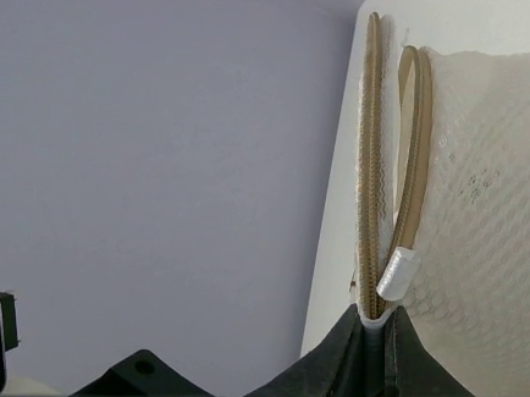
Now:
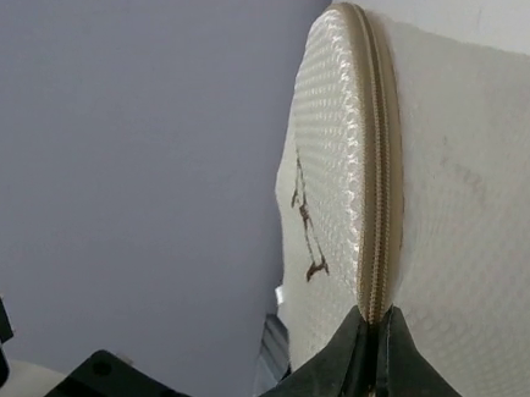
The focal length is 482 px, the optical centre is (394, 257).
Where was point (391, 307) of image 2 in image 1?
moved
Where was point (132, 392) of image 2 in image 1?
moved
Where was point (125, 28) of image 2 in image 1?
[166, 164]
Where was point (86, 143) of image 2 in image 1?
[125, 258]
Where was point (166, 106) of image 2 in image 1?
[196, 225]
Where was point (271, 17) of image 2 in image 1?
[288, 150]
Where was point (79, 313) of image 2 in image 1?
out of view
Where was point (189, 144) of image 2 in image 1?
[214, 257]
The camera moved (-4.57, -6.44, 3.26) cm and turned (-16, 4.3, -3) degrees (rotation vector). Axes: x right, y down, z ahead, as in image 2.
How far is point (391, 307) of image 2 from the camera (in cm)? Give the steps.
Match in image 1: it moved, so can't triangulate
Estimated depth: about 13.7 cm
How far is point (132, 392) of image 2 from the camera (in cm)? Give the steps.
Match in image 1: it moved, so can't triangulate
Estimated depth: about 21.3 cm
